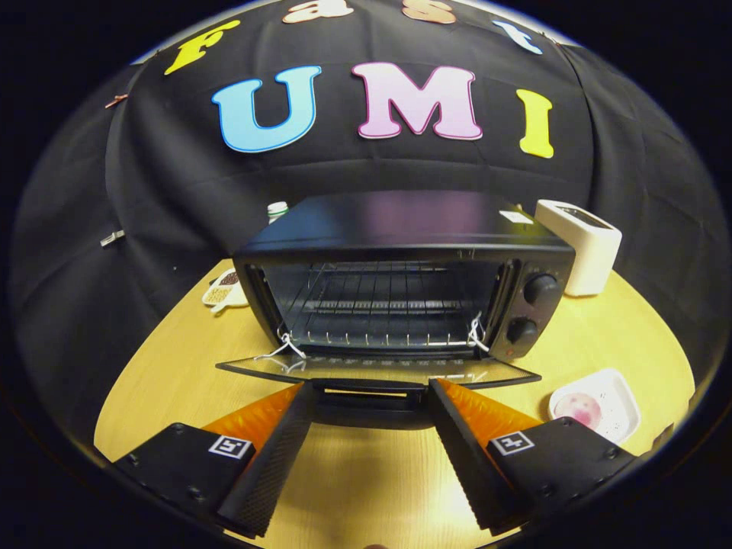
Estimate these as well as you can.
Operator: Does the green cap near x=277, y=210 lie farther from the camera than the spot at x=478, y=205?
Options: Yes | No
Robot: Yes
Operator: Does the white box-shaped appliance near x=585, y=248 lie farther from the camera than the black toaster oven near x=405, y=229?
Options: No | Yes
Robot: Yes
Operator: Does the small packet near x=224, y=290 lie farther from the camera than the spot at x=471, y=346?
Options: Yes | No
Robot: Yes
